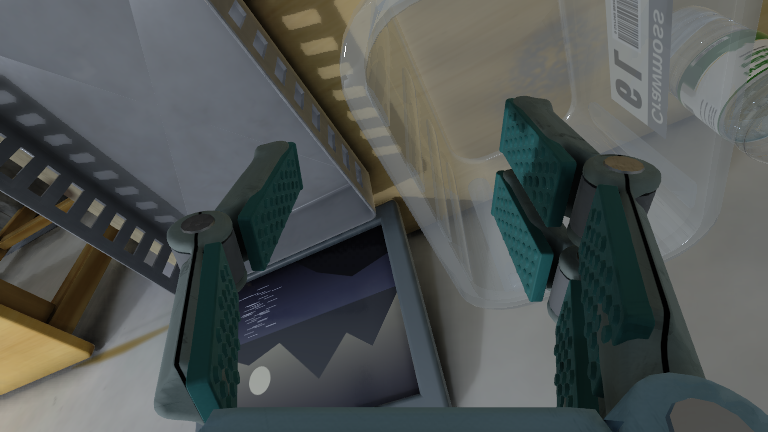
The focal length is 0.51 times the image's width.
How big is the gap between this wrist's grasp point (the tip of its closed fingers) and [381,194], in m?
0.33

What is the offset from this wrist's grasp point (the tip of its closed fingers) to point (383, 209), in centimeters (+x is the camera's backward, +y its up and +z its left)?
(-32.3, -0.3, 0.5)

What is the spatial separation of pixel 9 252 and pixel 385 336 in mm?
1610

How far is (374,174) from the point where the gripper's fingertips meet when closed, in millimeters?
308

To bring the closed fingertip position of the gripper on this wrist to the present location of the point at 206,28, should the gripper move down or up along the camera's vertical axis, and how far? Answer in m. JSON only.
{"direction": "up", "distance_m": 0.137}

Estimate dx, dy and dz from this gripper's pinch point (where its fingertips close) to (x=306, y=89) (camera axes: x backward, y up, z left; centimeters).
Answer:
(-22.4, 10.1, 7.3)

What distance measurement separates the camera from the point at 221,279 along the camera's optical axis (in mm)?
84

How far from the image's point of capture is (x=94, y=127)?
1.204 feet

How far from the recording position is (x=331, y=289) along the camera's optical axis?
44.8 centimetres

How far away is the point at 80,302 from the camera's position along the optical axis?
73.4cm

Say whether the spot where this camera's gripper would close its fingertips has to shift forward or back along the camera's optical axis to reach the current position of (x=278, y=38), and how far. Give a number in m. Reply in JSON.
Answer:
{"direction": "forward", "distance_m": 0.199}

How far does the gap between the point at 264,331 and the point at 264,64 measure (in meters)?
0.31

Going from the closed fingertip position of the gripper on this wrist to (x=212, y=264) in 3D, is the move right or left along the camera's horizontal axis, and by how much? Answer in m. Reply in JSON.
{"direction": "left", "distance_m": 0.041}

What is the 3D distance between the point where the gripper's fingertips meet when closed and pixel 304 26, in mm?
251

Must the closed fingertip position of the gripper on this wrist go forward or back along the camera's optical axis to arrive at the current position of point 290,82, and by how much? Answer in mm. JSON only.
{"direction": "forward", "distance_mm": 192}

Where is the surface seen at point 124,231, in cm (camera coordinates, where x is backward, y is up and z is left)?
(-42.1, -1.6, 27.3)

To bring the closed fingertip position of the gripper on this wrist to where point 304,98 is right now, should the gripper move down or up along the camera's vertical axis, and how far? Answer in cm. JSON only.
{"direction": "up", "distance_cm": 8.8}

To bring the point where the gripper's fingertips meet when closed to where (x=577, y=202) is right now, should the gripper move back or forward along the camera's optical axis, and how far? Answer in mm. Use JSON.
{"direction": "back", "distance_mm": 39}

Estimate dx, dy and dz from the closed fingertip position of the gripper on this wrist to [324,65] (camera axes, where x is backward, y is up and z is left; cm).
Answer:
(-21.8, 12.0, 5.6)

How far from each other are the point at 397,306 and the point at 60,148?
1.171 ft
